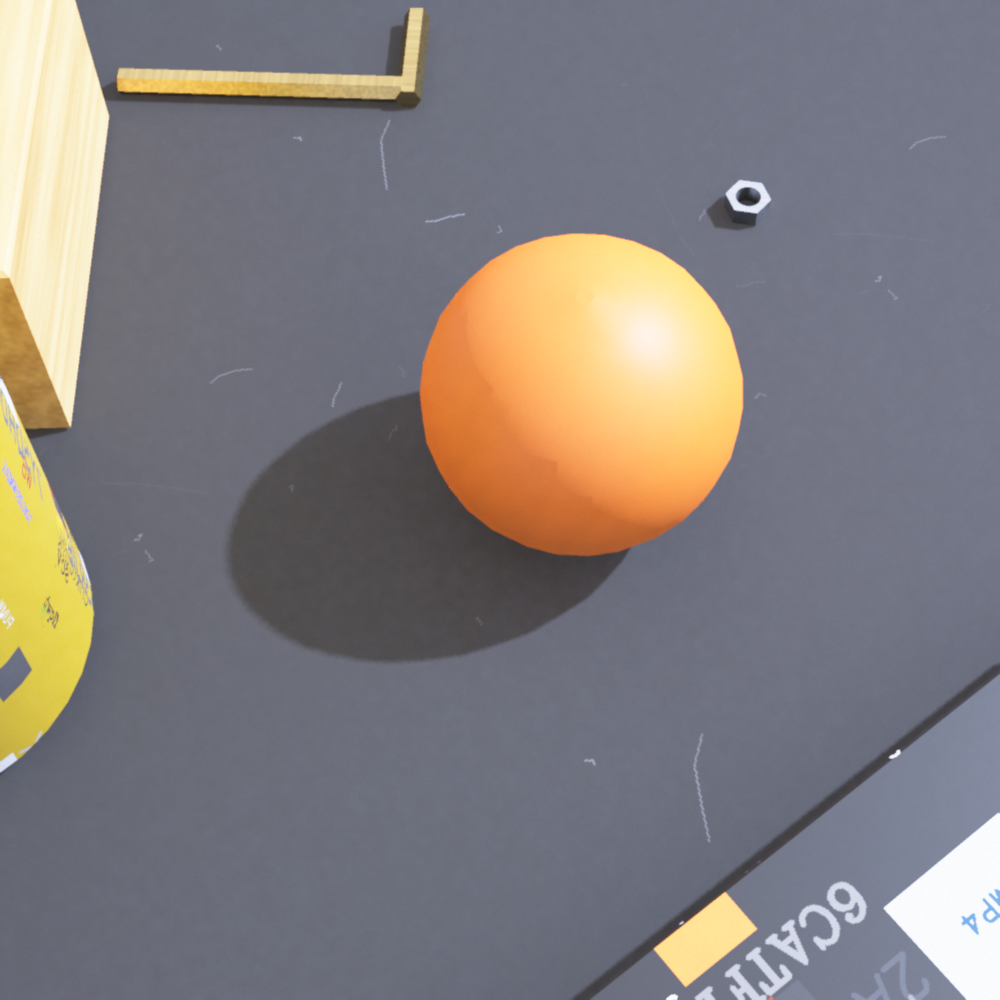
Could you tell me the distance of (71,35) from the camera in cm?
41.5

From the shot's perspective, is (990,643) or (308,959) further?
(990,643)

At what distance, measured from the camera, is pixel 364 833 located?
1.159 ft

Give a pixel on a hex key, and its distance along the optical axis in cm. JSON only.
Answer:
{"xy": [296, 83], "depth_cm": 45.2}

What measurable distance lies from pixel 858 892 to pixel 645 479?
86 mm

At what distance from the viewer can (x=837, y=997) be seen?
1.016ft

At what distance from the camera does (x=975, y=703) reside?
0.338 m

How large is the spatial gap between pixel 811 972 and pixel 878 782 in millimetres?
39

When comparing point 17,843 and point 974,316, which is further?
point 974,316

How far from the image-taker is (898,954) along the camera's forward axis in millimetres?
313

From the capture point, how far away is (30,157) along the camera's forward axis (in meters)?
0.375

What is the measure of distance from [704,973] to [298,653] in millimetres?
113

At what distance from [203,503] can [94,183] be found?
9.5 centimetres

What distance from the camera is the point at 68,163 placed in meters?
0.409

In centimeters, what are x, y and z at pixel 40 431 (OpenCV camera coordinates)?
(-10.5, -1.6, 40.5)

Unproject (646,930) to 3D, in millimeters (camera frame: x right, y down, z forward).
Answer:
(28, 83, 342)

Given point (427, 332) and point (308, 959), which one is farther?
point (427, 332)

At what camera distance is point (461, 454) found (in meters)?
0.348
